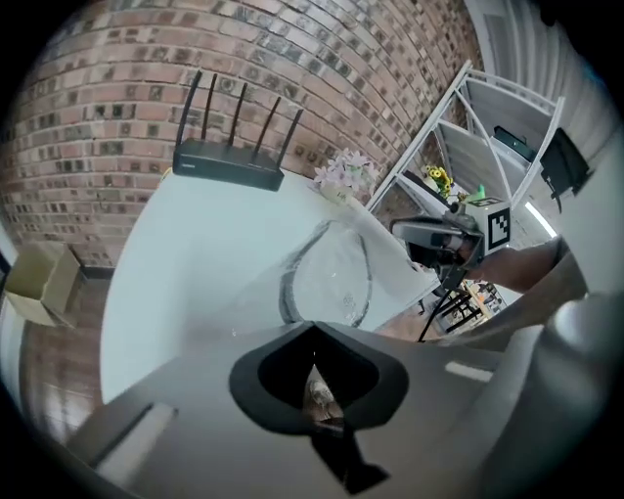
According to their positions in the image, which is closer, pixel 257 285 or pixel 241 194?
pixel 257 285

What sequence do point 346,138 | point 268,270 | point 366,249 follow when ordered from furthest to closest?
point 346,138
point 366,249
point 268,270

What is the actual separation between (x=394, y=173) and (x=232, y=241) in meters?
0.900

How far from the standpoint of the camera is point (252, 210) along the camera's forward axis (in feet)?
0.843

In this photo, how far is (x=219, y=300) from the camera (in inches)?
5.19

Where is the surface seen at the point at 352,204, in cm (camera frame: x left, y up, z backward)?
(-19.0, 20.8, -65.9)

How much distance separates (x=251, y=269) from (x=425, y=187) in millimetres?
892

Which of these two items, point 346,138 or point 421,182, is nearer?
point 346,138

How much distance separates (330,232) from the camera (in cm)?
34.7

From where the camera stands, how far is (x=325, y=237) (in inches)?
12.54

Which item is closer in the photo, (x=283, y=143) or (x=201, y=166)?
(x=201, y=166)

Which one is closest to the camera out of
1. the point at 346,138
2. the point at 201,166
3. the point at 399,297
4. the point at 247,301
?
the point at 247,301

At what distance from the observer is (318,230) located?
326mm

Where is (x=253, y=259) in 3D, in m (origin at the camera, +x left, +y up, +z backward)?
(0.077, -0.014, -0.187)

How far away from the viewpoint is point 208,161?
22.7 centimetres

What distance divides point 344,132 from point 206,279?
27.51 inches

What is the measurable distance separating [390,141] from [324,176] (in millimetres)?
526

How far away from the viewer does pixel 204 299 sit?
12.4 centimetres

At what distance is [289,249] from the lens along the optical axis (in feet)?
0.776

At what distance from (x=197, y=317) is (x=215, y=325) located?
0.019m

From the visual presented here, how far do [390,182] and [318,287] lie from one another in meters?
0.850

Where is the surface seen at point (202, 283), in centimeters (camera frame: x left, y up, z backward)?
(11.5, -3.6, -13.3)

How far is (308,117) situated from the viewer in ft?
1.414
